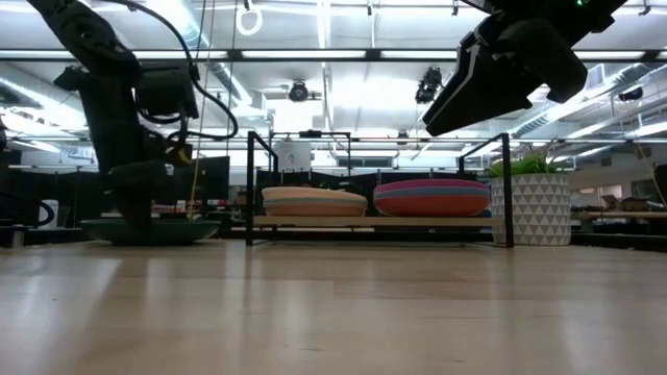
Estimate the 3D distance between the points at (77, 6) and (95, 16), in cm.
2.1
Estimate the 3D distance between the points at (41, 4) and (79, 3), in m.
0.044
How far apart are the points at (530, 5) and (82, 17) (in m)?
0.477
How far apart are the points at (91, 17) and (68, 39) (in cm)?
3.8
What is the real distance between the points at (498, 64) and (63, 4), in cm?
49.4
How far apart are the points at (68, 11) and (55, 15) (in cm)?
1.5
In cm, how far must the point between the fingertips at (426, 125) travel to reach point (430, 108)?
2.4
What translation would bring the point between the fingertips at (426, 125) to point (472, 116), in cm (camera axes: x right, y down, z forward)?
2.5, 0.1, -4.4
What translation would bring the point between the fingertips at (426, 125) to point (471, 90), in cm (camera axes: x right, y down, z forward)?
2.1, -1.9, -5.1
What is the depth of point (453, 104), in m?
0.276
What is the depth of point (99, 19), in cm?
41.3
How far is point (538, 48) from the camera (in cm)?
19.8
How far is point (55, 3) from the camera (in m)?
0.410
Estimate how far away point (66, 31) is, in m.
0.400
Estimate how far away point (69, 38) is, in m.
0.401
